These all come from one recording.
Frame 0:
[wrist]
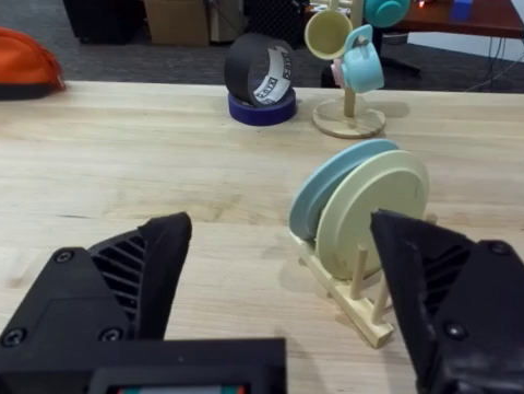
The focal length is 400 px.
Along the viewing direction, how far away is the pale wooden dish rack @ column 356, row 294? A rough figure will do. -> 31 cm
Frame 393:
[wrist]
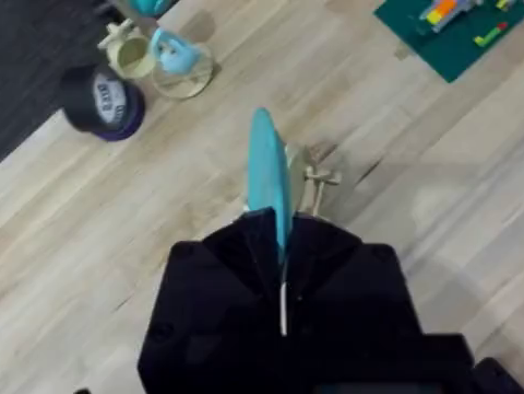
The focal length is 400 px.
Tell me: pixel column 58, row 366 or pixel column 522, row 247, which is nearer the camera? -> pixel column 522, row 247
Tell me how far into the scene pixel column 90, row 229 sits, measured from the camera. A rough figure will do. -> 63 cm
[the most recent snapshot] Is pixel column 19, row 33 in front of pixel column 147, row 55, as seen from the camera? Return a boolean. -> false
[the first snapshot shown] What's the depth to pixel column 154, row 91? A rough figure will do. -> 64 cm
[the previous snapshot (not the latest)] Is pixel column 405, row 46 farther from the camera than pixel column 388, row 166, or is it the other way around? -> pixel column 405, row 46
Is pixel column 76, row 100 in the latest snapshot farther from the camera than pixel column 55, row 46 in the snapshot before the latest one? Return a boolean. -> false
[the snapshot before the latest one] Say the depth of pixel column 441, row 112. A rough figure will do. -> 57 cm
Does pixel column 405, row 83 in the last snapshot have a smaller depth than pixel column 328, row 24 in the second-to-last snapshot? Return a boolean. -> false
